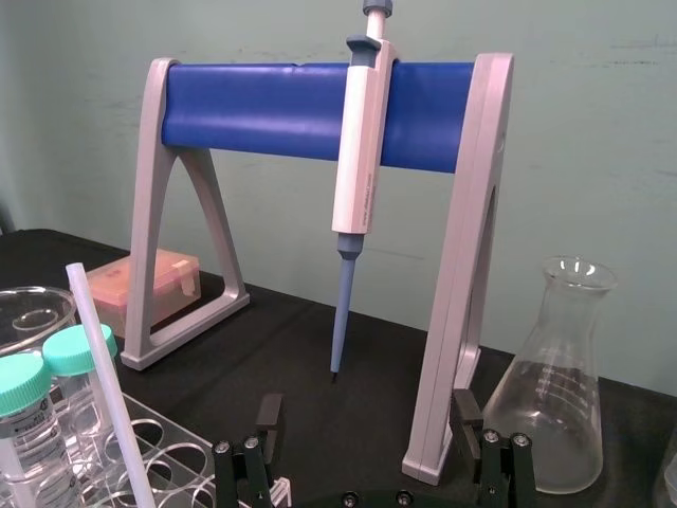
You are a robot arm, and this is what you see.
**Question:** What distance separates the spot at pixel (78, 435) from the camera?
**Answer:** Approx. 0.228 m

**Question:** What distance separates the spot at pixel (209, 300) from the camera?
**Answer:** Approx. 0.530 m

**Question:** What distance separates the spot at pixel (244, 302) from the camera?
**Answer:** Approx. 0.510 m

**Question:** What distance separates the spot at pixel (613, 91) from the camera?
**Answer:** Approx. 0.505 m

